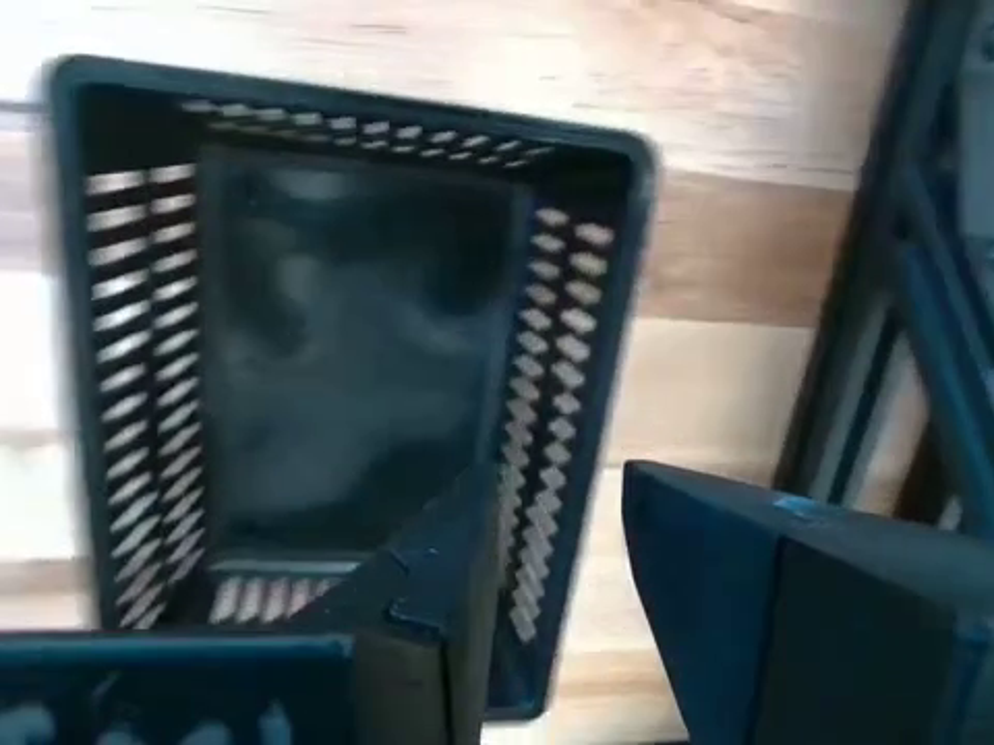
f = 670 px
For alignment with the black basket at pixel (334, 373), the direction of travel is left.
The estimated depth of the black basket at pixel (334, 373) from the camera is 8in.
